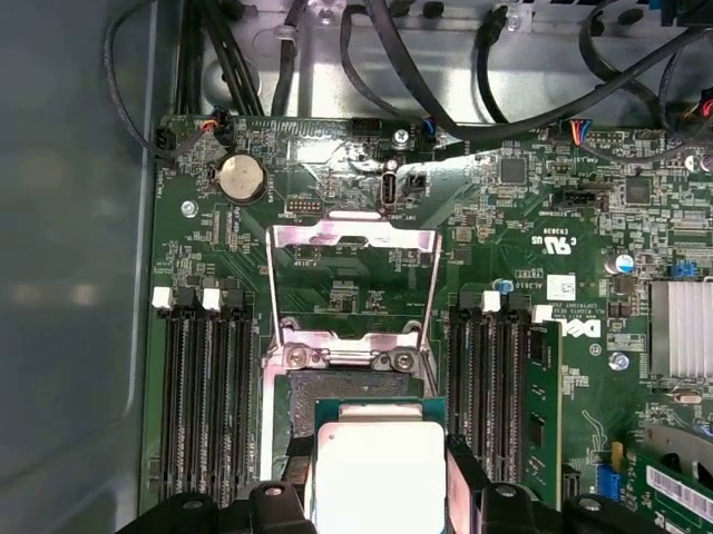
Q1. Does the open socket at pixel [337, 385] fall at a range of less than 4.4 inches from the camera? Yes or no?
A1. No

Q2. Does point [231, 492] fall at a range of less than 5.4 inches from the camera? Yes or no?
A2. No

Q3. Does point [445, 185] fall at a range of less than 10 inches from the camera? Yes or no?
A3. Yes

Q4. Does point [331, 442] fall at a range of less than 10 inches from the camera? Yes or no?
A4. Yes

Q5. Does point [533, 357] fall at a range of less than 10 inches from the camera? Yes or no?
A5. Yes

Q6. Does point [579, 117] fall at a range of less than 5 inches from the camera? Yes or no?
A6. No

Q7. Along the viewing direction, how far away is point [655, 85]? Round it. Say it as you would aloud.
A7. Eight inches

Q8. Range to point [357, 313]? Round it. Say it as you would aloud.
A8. Eight inches

